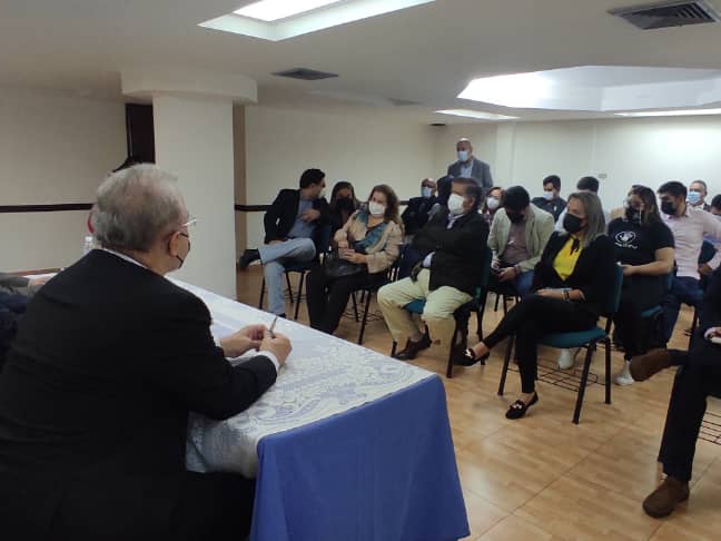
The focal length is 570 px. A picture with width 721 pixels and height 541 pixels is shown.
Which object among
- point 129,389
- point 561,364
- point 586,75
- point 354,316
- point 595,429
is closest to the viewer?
point 129,389

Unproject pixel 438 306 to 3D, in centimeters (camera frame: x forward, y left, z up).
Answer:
(357, -50, -23)

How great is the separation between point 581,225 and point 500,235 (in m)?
1.09

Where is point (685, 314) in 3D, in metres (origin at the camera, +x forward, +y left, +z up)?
(5.45, -3.22, -0.43)

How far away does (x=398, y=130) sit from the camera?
945 centimetres

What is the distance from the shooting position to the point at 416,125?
9.72 metres

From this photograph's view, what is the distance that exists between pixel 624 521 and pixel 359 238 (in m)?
2.75

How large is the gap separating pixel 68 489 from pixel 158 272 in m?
0.51

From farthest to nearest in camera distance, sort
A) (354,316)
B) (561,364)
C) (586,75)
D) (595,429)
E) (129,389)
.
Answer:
(586,75)
(354,316)
(561,364)
(595,429)
(129,389)

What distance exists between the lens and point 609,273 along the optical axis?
3.05 metres

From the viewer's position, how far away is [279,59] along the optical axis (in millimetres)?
4099

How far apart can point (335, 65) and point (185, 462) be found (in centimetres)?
343

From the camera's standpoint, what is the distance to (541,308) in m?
3.04

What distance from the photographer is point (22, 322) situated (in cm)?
129

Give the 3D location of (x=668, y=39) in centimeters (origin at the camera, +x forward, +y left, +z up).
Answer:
(302, -168, 126)

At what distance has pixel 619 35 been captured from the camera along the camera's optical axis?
2.97m

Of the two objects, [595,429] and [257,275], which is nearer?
[595,429]

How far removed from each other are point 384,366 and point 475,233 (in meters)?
2.06

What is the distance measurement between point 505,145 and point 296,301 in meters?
5.10

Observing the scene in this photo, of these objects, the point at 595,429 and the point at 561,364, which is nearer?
the point at 595,429

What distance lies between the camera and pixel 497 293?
438 cm

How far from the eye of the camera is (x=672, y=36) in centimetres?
295

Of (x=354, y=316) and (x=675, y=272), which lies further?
(x=354, y=316)
